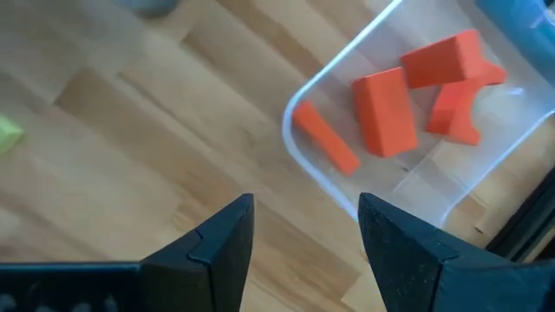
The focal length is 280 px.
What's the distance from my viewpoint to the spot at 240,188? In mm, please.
237 mm
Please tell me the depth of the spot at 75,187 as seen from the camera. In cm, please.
21.9 cm
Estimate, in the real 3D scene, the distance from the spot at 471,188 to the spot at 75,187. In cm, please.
34.6 cm
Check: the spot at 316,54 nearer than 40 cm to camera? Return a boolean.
true
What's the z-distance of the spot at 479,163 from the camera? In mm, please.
263 mm
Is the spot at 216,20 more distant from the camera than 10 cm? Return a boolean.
true
